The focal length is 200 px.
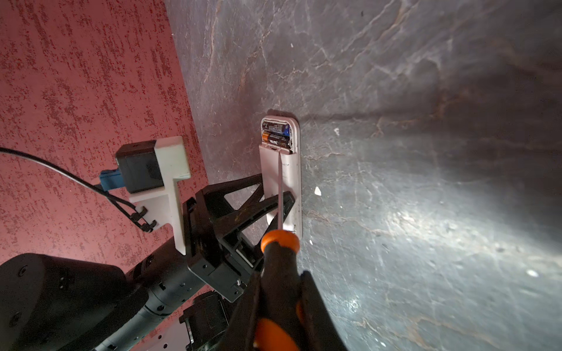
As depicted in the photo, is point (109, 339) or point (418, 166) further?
point (109, 339)

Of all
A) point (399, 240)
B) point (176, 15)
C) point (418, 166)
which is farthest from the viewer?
point (176, 15)

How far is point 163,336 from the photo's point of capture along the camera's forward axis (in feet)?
1.181

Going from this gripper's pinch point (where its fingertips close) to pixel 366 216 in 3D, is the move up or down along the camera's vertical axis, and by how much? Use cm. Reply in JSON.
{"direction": "up", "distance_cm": 1.9}

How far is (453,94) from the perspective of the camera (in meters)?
0.088

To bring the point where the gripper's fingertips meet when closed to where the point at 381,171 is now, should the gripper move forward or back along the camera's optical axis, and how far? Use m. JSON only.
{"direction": "forward", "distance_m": 0.033}

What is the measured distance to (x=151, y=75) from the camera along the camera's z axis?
57.7cm

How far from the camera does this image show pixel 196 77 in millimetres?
442

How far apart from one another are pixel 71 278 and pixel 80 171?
540 millimetres

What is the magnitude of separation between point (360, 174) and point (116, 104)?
663 mm

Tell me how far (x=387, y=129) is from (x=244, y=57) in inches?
7.49

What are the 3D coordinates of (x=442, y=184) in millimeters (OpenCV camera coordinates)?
(84, 7, 101)

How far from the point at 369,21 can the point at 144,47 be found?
67.3 cm

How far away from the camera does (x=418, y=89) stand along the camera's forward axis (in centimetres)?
9.9

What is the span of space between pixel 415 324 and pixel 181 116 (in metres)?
0.685

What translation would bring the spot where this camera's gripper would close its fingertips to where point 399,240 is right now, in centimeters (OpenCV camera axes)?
(8.1, -0.8, 3.4)

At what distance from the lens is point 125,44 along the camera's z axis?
0.540 meters

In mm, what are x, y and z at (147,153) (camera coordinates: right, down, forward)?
(-94, -12, 142)

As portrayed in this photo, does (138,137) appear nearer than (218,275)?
No

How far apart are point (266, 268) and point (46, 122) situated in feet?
2.273

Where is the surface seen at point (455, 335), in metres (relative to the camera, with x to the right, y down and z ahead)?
(0.103, 0.090, 0.114)

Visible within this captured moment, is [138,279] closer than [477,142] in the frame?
No

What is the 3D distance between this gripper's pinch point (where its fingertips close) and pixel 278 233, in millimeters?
22

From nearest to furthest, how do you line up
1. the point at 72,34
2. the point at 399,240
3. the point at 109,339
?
1. the point at 399,240
2. the point at 109,339
3. the point at 72,34

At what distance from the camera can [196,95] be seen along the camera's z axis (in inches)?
18.94

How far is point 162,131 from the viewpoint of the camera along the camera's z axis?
60.2 cm

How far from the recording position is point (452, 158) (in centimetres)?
9.5
